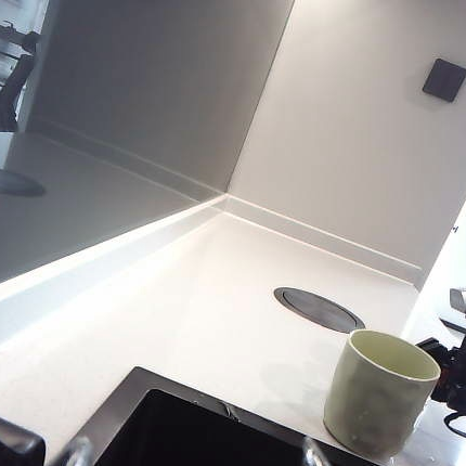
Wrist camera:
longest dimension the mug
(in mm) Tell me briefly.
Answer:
close to 120 millimeters
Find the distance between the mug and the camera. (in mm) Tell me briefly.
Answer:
About 435 millimeters.
